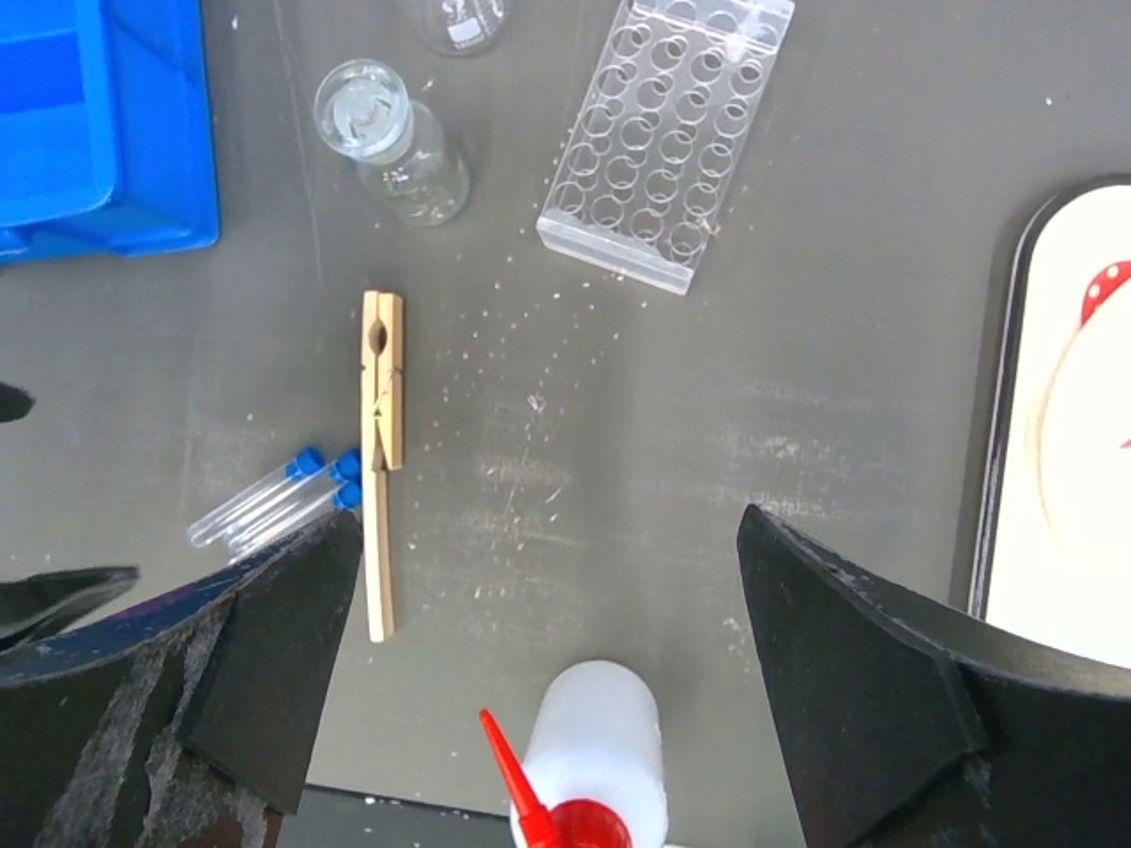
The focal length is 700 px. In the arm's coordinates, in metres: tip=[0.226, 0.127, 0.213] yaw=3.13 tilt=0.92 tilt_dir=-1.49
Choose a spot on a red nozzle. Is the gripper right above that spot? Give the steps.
Red nozzle: at (536, 822)
Going straight down, the gripper lands at: (599, 487)
Error right in the image ≈ -0.012 m
Error up in the image ≈ -0.098 m
Image right, in the arm's axes = (cos(yaw), sin(yaw)) = (cos(3.13), sin(3.13)) = (-1.000, 0.012)
Image up, in the arm's axes = (-sin(yaw), cos(yaw)) = (-0.012, -1.000)
Move = error right × image right + error up × image up = -0.012 × (-1.000, 0.012) + (-0.098) × (-0.012, -1.000) = (0.013, 0.098) m
Target = tip + move = (0.226, 0.127) + (0.013, 0.098) = (0.239, 0.225) m
Distance to move = √(0.013² + 0.098²) = 0.099 m
Lined up (within 0.02 m)? 0.099 ≥ 0.02, so no
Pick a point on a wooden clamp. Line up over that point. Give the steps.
Wooden clamp: at (382, 310)
Going straight down, the gripper lands at: (599, 487)
Error right in the image ≈ -0.108 m
Error up in the image ≈ 0.089 m
Image right, in the arm's axes = (cos(yaw), sin(yaw)) = (cos(3.13), sin(3.13)) = (-1.000, 0.012)
Image up, in the arm's axes = (-sin(yaw), cos(yaw)) = (-0.012, -1.000)
Move = error right × image right + error up × image up = -0.108 × (-1.000, 0.012) + 0.089 × (-0.012, -1.000) = (0.107, -0.090) m
Target = tip + move = (0.226, 0.127) + (0.107, -0.090) = (0.333, 0.037) m
Distance to move = √(0.107² + (-0.090)²) = 0.140 m
Already lined up (within 0.02 m)? 0.140 ≥ 0.02, so no
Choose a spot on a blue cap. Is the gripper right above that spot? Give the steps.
Blue cap: at (347, 490)
Going straight down, the gripper lands at: (599, 487)
Error right in the image ≈ -0.129 m
Error up in the image ≈ -0.002 m
Image right, in the arm's axes = (cos(yaw), sin(yaw)) = (cos(3.13), sin(3.13)) = (-1.000, 0.012)
Image up, in the arm's axes = (-sin(yaw), cos(yaw)) = (-0.012, -1.000)
Move = error right × image right + error up × image up = -0.129 × (-1.000, 0.012) + (-0.002) × (-0.012, -1.000) = (0.129, 0.000) m
Target = tip + move = (0.226, 0.127) + (0.129, 0.000) = (0.355, 0.127) m
Distance to move = √(0.129² + 0.000²) = 0.129 m
Lined up (within 0.02 m)? 0.129 ≥ 0.02, so no
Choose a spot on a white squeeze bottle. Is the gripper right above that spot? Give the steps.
White squeeze bottle: at (587, 787)
Going straight down, the gripper lands at: (599, 487)
Error right in the image ≈ 0.001 m
Error up in the image ≈ -0.101 m
Image right, in the arm's axes = (cos(yaw), sin(yaw)) = (cos(3.13), sin(3.13)) = (-1.000, 0.012)
Image up, in the arm's axes = (-sin(yaw), cos(yaw)) = (-0.012, -1.000)
Move = error right × image right + error up × image up = 0.001 × (-1.000, 0.012) + (-0.101) × (-0.012, -1.000) = (0.000, 0.101) m
Target = tip + move = (0.226, 0.127) + (0.000, 0.101) = (0.226, 0.228) m
Distance to move = √(0.000² + 0.101²) = 0.101 m
Lined up (within 0.02 m)? 0.101 ≥ 0.02, so no
